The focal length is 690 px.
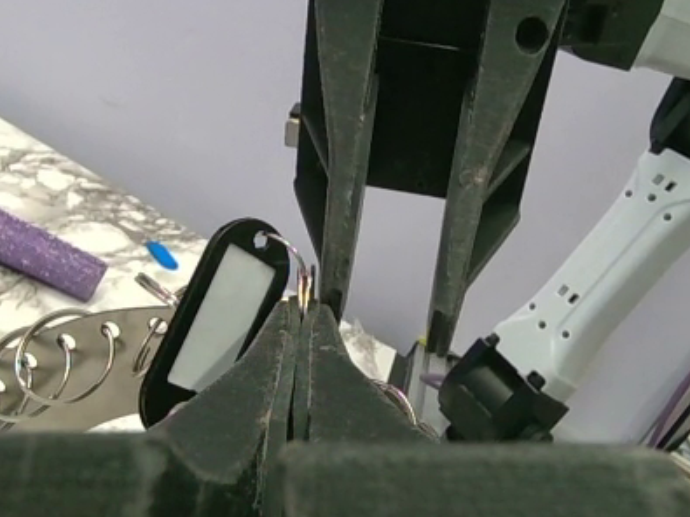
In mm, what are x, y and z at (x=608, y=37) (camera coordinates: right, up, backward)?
(113, 95, -292)

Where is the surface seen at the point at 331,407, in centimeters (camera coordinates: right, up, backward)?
(-0.2, -1.9, -9.0)

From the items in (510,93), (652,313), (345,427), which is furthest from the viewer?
(652,313)

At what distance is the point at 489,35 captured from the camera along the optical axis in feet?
0.549

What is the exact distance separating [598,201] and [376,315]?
0.297 m

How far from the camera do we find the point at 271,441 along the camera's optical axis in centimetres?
7.9

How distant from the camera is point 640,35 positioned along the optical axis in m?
0.298

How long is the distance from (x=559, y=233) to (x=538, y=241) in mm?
26

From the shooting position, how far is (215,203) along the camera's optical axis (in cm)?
85.8

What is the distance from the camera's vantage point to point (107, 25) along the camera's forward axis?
0.827 meters

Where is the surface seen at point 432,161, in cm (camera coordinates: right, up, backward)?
(2.8, 3.1, -21.9)

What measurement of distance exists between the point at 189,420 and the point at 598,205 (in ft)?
2.538

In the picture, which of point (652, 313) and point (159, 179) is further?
point (159, 179)

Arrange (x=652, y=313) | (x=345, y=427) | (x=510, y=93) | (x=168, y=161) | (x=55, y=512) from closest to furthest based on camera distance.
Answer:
(x=55, y=512), (x=345, y=427), (x=510, y=93), (x=652, y=313), (x=168, y=161)

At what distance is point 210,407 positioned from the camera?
91 millimetres

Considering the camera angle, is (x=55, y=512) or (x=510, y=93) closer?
(x=55, y=512)

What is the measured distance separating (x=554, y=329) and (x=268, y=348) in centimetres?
41.7

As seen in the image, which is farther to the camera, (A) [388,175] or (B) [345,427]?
(A) [388,175]

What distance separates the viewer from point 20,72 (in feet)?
2.827

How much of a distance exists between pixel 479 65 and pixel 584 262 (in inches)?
14.44

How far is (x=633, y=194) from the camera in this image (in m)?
0.496

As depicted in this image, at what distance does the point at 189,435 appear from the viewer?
8.0 cm

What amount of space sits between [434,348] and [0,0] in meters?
0.891
